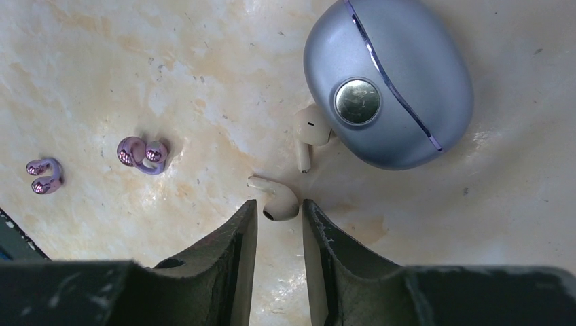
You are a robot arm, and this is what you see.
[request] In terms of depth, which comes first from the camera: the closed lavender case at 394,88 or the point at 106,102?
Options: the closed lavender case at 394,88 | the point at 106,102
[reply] the closed lavender case at 394,88
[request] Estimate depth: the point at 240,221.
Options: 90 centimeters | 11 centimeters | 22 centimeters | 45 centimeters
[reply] 11 centimeters
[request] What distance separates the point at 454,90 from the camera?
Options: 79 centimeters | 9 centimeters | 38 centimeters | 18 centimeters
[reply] 9 centimeters
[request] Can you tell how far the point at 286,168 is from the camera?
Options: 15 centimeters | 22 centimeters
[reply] 15 centimeters
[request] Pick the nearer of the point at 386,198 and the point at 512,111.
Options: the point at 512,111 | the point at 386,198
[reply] the point at 512,111
